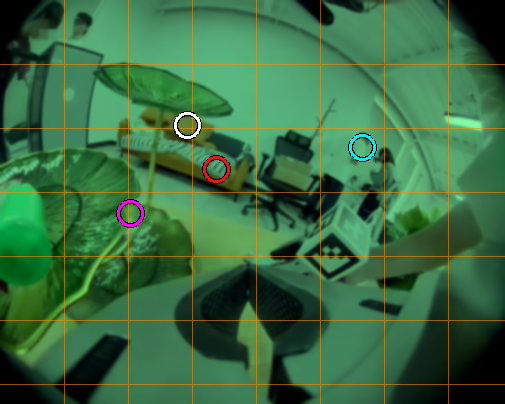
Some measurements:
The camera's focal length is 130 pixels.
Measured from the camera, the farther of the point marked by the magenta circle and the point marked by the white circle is the point marked by the white circle.
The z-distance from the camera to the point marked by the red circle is 120.5 cm.
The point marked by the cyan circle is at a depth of 119.0 cm.
